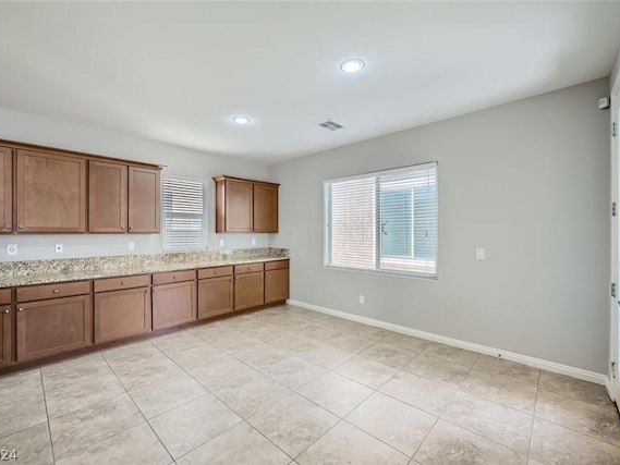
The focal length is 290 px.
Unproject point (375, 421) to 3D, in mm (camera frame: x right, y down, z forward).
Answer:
(466, 1364, 2124)

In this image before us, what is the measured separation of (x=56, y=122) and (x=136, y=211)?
1.32 meters

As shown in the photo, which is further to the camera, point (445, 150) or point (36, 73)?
point (445, 150)

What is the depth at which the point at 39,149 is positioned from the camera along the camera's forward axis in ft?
9.93

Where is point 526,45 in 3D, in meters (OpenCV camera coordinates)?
(1.54, -1.34, 2.15)

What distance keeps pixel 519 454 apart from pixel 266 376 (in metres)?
1.91

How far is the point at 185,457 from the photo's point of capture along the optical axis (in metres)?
1.74

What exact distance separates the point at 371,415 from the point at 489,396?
105cm

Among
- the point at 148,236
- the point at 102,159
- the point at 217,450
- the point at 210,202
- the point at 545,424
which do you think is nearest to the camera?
the point at 217,450

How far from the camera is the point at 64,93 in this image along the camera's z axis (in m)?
2.69

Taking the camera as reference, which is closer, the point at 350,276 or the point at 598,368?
the point at 598,368

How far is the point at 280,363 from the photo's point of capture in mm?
3021

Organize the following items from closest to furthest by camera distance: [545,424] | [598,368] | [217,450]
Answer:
[217,450]
[545,424]
[598,368]

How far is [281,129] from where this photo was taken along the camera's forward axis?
3755 mm

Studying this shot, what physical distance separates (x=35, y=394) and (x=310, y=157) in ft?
14.6

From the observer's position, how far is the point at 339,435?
1.98m

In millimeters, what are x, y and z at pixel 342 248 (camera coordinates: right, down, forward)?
(513, 261, 4693)

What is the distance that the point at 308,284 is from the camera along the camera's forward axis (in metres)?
5.10

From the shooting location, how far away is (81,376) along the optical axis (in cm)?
268

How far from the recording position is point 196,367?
289 centimetres

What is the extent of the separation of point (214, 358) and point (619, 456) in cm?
316

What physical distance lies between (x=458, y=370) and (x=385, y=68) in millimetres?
2845
